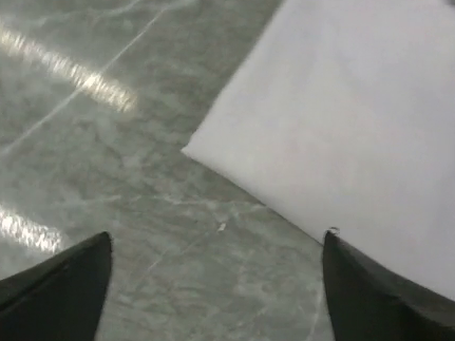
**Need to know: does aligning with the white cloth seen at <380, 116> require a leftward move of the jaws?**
nope

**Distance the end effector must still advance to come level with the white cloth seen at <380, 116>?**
The white cloth seen at <380, 116>: 16.7cm.

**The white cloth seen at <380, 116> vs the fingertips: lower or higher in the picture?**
In the picture, the white cloth seen at <380, 116> appears higher than the fingertips.

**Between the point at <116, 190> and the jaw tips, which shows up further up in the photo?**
In the photo, the point at <116, 190> appears further up.

